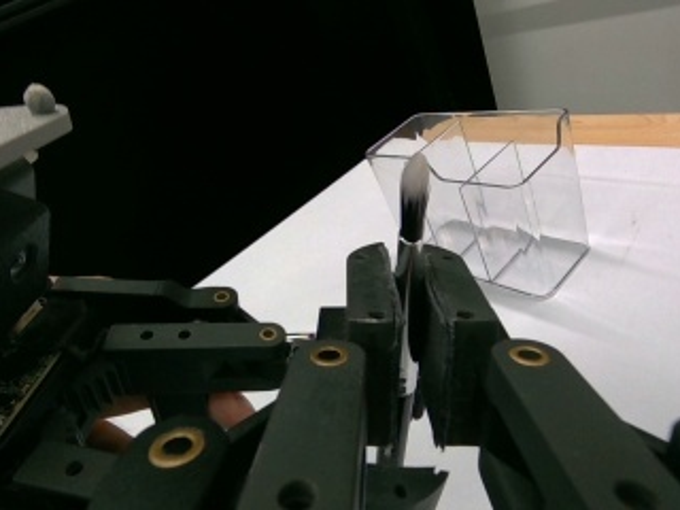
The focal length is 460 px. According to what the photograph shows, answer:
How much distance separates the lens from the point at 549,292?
0.940ft

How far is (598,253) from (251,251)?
353mm

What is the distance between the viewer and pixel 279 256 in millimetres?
486

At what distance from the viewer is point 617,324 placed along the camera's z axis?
0.250 meters

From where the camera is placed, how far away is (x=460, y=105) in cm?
129.6

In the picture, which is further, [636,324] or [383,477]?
[636,324]

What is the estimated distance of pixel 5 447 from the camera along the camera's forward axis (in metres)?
0.099

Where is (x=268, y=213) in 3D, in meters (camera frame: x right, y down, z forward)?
(-0.157, -0.092, 1.037)

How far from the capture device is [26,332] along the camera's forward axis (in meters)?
0.124

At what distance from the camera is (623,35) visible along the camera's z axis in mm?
1239

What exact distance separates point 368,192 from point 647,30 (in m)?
1.168

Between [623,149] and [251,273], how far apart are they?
1.192 feet

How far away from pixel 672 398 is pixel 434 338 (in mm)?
192

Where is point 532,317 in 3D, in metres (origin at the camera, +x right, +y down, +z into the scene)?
(0.119, 0.039, 0.279)

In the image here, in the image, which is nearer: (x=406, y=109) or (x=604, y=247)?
(x=604, y=247)

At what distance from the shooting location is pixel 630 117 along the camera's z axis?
0.450 m

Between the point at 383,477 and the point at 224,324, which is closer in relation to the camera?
the point at 383,477
